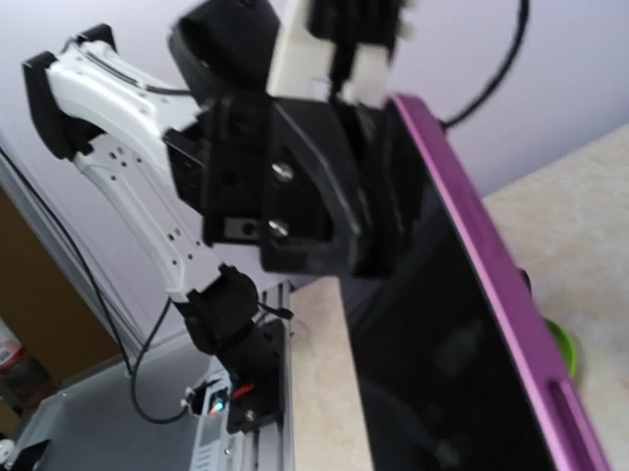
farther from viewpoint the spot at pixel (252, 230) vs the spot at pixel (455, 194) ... the spot at pixel (252, 230)
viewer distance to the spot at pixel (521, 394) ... 6.1 centimetres
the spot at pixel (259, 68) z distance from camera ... 24.7 centimetres
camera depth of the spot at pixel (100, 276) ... 79.7 centimetres
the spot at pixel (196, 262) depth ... 52.5 centimetres
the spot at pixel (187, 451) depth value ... 54.6 centimetres
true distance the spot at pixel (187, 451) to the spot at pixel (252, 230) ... 43.8 centimetres
